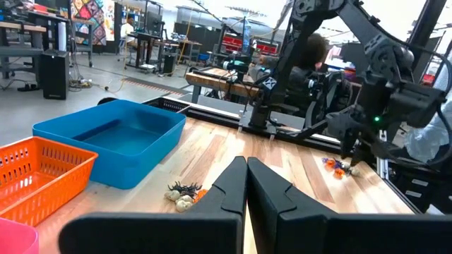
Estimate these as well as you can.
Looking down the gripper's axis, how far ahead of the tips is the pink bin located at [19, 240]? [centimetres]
5.6 cm
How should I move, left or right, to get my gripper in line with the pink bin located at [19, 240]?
Left
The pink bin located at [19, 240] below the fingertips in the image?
Yes
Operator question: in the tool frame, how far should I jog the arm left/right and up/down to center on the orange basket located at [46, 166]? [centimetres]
30.6 cm to the left, then 12.8 cm down
